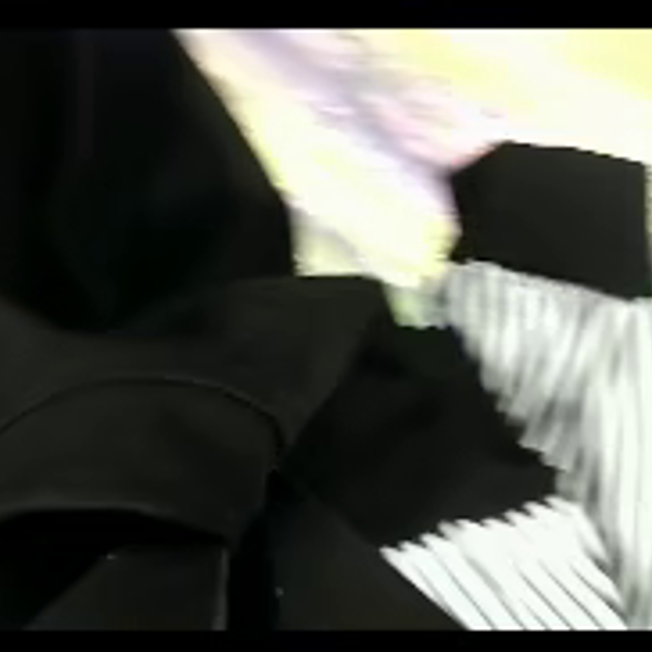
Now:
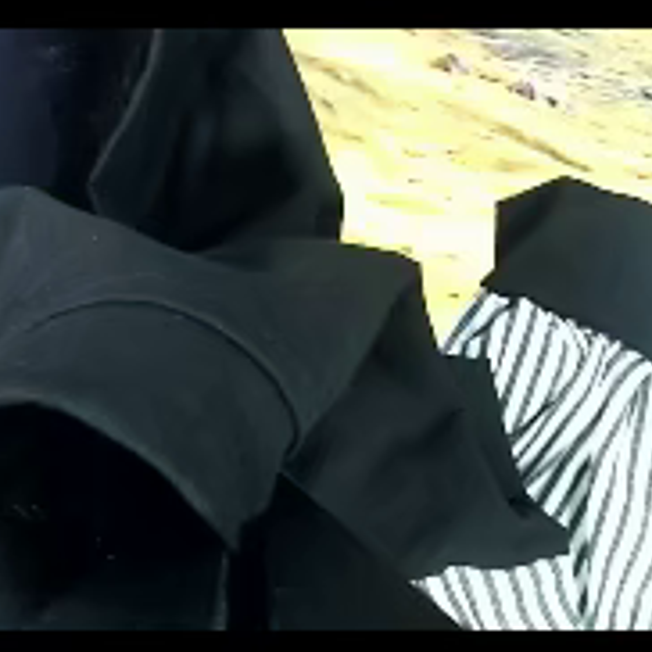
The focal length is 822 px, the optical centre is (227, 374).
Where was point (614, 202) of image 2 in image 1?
[557, 158]
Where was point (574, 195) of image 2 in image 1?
[515, 157]
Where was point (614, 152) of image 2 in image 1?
[548, 112]
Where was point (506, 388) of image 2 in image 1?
[488, 350]
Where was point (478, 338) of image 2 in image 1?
[451, 308]
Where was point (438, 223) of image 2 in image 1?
[395, 210]
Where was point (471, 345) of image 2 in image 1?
[446, 316]
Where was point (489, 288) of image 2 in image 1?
[453, 259]
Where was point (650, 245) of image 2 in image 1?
[600, 191]
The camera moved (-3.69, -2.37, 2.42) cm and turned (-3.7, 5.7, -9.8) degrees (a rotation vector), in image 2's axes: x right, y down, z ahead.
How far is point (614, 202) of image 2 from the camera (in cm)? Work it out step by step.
Same point in image 1: (557, 158)
Lens distortion: small
Without the rotation = (557, 158) rotated by (3.7, -5.7, 9.8) degrees = (506, 161)
Disparity in x = 506 - 614 = -108 px
Pixels from centre = 506 - 227 = 279 px
Depth = (focal length * move right - pixels from centre * move ahead) / disparity = (822 * (-3.69) - 279 * 2.42) / (-108) = (-3033.18 - 675.18) / (-108) = -3708.36 / (-108) = 34.3 cm
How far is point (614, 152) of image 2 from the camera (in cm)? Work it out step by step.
Same point in image 1: (548, 112)
Lens distortion: small
Without the rotation = (548, 112) rotated by (3.7, -5.7, 9.8) degrees = (506, 114)
Disparity in x = 506 - 614 = -108 px
Pixels from centre = 506 - 227 = 279 px
Depth = (focal length * move right - pixels from centre * move ahead) / disparity = (822 * (-3.69) - 279 * 2.42) / (-108) = (-3033.18 - 675.18) / (-108) = -3708.36 / (-108) = 34.3 cm
